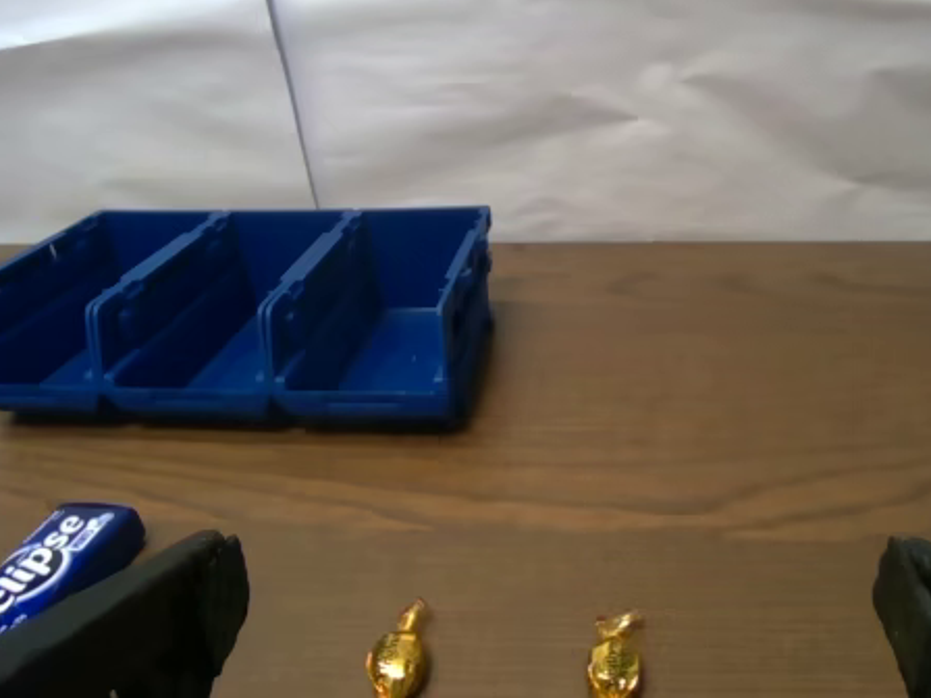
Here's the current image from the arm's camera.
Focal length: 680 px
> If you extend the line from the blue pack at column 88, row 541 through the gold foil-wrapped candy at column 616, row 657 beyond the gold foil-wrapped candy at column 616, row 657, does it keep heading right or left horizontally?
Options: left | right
right
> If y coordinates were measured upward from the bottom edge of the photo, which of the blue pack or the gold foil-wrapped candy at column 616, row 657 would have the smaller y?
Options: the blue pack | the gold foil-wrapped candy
the gold foil-wrapped candy
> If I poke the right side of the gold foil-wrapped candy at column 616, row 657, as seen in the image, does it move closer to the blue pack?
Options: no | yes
yes
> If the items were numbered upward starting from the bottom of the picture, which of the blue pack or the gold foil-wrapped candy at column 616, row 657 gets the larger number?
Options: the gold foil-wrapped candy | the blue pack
the blue pack
